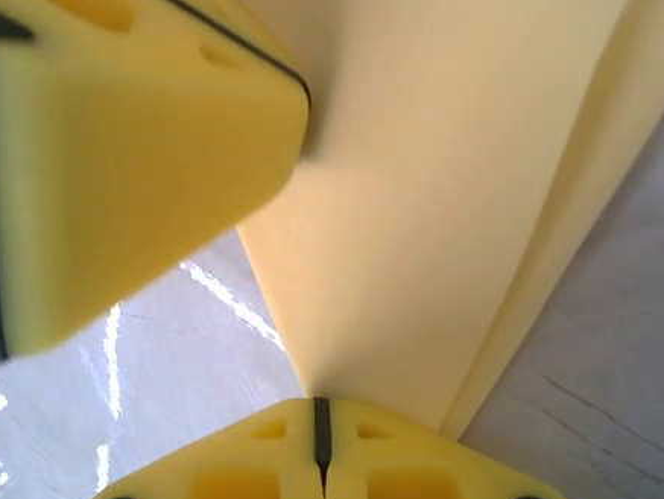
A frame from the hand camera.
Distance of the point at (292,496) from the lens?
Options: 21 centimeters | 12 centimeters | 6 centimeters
6 centimeters
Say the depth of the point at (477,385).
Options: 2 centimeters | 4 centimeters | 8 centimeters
8 centimeters
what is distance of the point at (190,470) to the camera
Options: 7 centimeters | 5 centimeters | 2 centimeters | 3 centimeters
7 centimeters
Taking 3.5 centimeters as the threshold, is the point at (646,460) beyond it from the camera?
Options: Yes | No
Yes
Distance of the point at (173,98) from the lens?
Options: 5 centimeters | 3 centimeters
5 centimeters
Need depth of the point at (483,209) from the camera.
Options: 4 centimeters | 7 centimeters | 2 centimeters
7 centimeters
